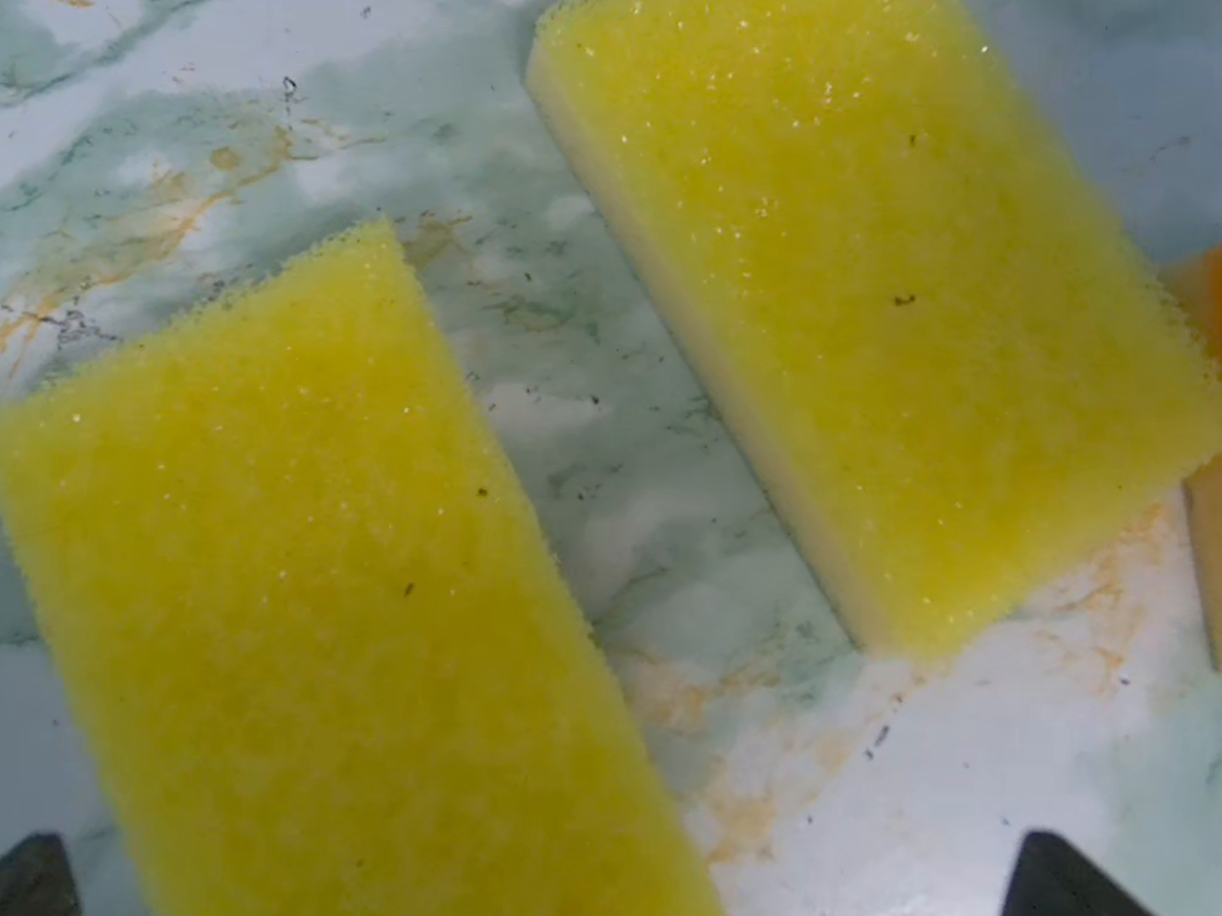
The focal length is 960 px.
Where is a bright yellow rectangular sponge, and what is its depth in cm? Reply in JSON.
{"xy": [411, 855], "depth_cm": 13.2}
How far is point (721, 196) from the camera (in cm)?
15.7
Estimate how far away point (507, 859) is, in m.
0.133
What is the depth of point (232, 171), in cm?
17.5
